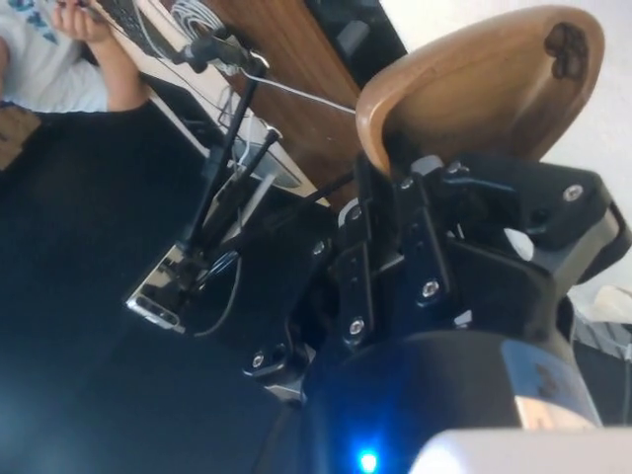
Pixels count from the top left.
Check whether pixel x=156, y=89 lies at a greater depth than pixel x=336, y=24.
Yes.

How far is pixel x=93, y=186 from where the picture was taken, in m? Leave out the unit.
2.59

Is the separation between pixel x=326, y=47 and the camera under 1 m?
Yes.

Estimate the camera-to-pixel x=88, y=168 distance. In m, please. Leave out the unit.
2.69

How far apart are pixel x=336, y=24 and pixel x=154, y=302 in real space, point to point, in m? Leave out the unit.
0.53

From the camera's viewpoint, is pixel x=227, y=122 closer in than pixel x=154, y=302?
No.

